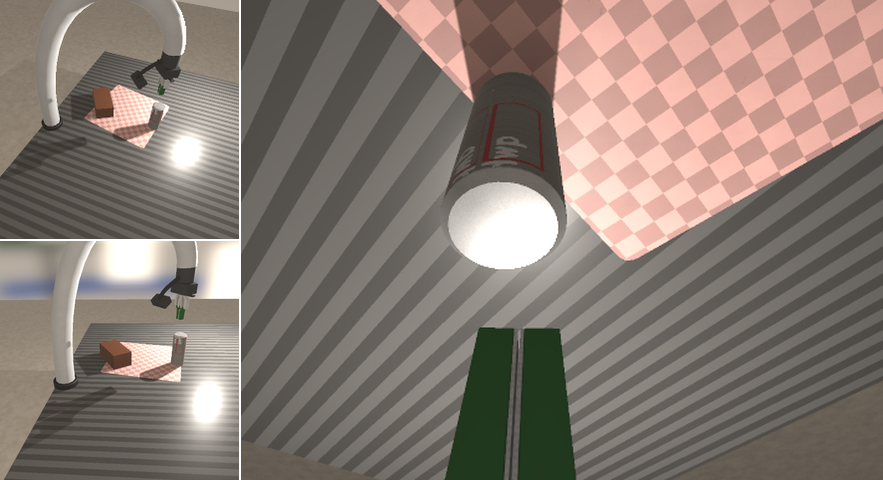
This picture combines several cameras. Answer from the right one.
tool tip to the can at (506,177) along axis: 0.063 metres
